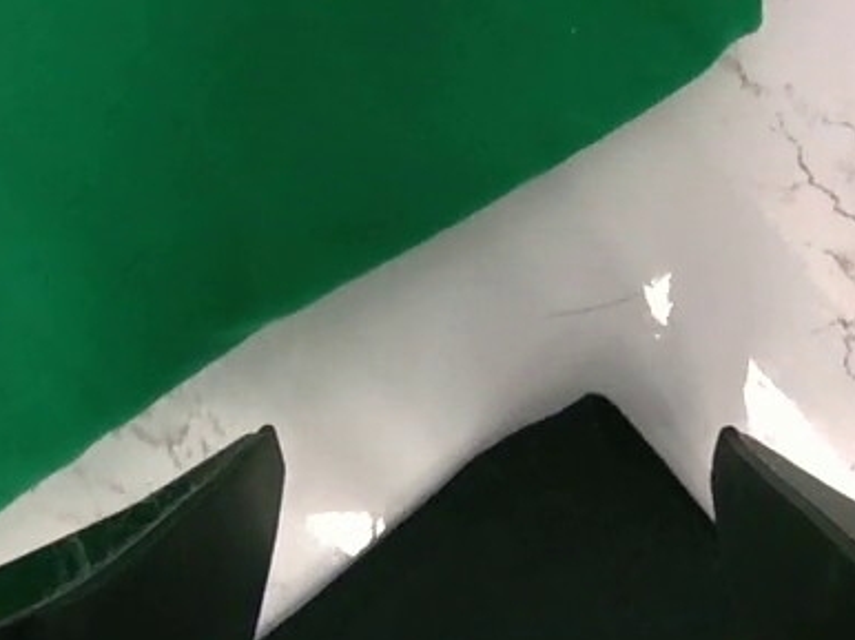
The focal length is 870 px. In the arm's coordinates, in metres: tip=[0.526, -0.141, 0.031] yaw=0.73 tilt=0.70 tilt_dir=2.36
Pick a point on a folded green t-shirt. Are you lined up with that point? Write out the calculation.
Folded green t-shirt: pixel (136, 94)
Where the gripper would land, going straight down: (498, 434)
Gap right in the picture: about -0.054 m
Gap up in the picture: about 0.061 m
Picture right, in the arm's axes = (cos(yaw), sin(yaw)) = (cos(0.73), sin(0.73)) = (0.745, 0.667)
Picture up, in the arm's axes = (-sin(yaw), cos(yaw)) = (-0.667, 0.745)
Move = gap right * picture right + gap up * picture up = -0.054 * (0.745, 0.667) + 0.061 * (-0.667, 0.745) = (-0.081, 0.009) m
Target = tip + move = (0.526, -0.141) + (-0.081, 0.009) = (0.445, -0.132) m
Distance to move = sqrt((-0.081)^2 + 0.009^2) = 0.081 m
Lined up (within 0.02 m)? 0.081 >= 0.02, so no
